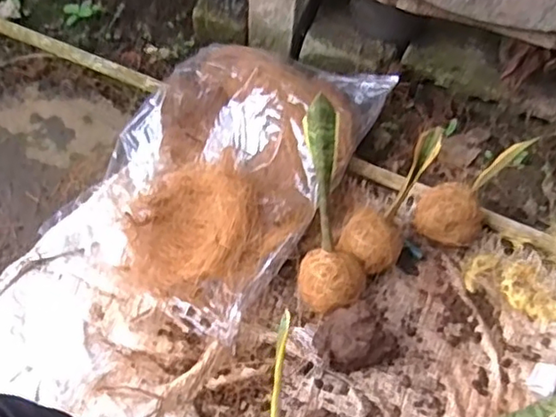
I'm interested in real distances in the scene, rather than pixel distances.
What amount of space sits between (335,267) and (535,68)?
44.1 cm

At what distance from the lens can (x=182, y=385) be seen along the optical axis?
0.720 meters

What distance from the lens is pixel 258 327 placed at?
76.0cm

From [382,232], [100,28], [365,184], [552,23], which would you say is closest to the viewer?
[552,23]

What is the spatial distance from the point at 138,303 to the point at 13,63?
0.508 metres

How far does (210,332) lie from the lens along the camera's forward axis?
0.757 m

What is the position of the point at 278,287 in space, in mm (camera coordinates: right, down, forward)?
(1, 105, 811)

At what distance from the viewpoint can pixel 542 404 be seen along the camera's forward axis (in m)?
0.747

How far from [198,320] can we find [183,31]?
1.793ft

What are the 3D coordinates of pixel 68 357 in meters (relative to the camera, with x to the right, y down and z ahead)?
(-0.253, 0.181, 0.734)

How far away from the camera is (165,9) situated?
42.97 inches

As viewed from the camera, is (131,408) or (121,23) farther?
(121,23)

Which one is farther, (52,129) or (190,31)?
(190,31)

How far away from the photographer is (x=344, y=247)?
0.799m

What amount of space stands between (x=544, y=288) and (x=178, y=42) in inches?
27.32

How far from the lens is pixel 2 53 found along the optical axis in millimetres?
1022

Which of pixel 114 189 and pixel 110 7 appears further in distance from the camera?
pixel 110 7

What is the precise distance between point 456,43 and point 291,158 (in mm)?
374

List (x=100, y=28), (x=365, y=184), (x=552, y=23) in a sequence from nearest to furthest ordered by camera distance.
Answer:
(x=552, y=23), (x=365, y=184), (x=100, y=28)

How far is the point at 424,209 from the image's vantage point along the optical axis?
0.827 meters

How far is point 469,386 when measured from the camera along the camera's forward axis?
0.756 meters

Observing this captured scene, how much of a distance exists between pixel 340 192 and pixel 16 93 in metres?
0.542

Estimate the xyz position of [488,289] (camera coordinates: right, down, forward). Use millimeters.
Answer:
(280, 108, 825)
